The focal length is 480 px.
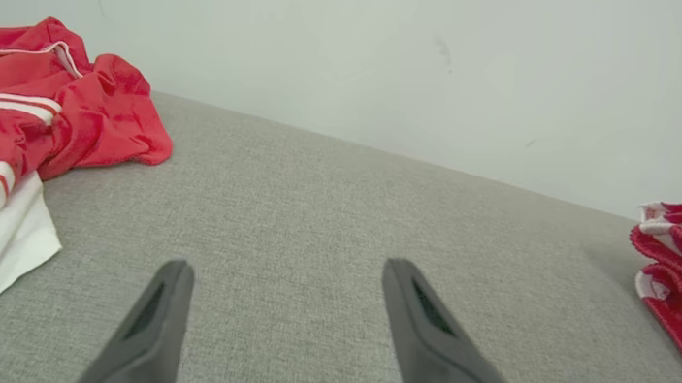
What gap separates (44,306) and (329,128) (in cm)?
51.2

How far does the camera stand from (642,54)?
0.653 m

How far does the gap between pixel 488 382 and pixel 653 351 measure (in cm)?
28.8

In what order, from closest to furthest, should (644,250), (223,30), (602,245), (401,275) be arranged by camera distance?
(401,275)
(644,250)
(602,245)
(223,30)

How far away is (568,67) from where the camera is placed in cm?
65.5

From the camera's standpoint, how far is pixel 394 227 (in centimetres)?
33.1

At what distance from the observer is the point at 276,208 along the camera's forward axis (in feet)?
1.011

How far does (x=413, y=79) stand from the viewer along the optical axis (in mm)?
649

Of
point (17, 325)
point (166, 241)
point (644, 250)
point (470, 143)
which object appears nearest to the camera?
point (17, 325)

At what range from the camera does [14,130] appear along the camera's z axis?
237 mm

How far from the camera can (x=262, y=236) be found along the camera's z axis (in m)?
0.277

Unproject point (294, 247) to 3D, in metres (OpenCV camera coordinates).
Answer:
(-0.027, 0.033, 0.276)

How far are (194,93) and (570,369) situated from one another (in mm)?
546

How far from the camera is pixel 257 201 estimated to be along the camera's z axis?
1.012 feet

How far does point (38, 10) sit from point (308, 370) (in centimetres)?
61.8

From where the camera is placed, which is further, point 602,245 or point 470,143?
point 470,143

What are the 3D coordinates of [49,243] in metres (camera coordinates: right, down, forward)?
(-0.143, 0.025, 0.216)

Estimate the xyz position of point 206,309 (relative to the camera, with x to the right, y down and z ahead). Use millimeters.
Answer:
(-64, 56, 218)

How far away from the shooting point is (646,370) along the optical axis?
0.282m

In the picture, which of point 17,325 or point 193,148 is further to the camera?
point 193,148

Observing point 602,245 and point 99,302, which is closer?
point 99,302

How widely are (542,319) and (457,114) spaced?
0.424m

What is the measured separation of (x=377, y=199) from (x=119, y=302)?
205mm
